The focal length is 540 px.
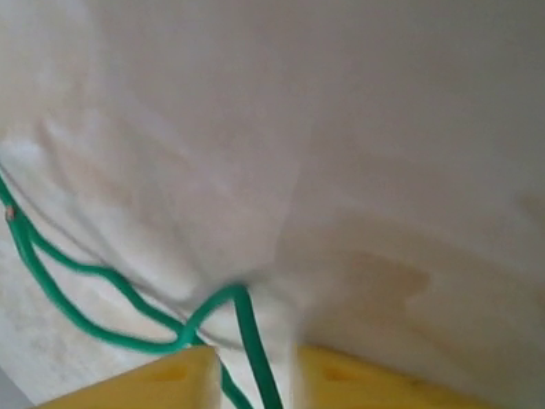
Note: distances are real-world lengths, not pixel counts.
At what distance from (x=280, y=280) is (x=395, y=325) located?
1.9cm

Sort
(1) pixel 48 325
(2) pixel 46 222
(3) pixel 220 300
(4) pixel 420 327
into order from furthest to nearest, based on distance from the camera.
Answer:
1. (1) pixel 48 325
2. (2) pixel 46 222
3. (3) pixel 220 300
4. (4) pixel 420 327

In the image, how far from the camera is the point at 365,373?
8.1 cm

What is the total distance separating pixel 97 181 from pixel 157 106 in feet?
0.106

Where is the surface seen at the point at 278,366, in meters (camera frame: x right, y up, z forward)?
(0.001, -0.031, 0.105)

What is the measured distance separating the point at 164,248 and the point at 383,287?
4.6 cm

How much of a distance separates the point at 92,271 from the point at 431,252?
92 mm

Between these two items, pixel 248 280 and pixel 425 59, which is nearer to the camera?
pixel 425 59

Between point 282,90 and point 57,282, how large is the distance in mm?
123

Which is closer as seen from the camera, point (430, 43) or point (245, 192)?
point (430, 43)

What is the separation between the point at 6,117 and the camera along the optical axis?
108 millimetres

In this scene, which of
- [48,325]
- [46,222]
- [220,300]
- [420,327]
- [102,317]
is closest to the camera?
[420,327]

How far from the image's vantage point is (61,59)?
3.22 inches

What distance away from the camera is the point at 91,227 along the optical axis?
11.7 centimetres

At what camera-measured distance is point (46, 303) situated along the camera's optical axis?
0.184 metres

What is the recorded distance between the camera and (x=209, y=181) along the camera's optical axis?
7.9cm

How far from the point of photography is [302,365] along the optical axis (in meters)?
0.083

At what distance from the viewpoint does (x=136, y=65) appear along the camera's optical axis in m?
0.072

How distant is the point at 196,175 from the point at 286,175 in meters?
0.018

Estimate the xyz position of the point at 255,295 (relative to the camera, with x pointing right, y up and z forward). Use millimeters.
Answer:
(-3, -15, 92)

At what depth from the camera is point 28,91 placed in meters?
0.095

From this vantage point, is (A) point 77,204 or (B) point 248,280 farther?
(A) point 77,204

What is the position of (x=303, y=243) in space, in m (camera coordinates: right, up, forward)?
(0.004, -0.005, 0.075)
